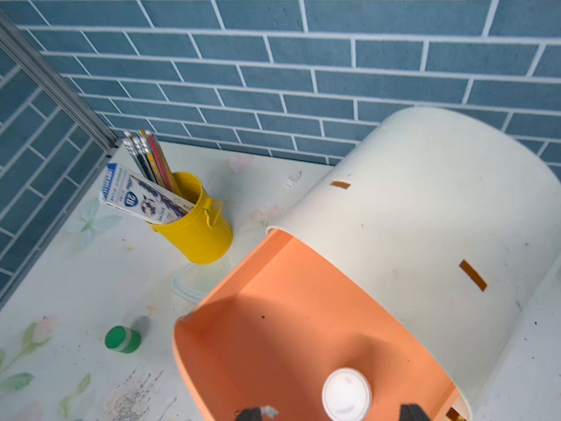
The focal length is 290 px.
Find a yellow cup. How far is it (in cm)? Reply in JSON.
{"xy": [199, 233], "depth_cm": 43.9}
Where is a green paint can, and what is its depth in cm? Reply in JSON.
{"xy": [122, 338], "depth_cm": 42.7}
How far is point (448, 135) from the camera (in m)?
0.228
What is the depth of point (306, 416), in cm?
22.0
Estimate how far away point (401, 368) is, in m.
0.227
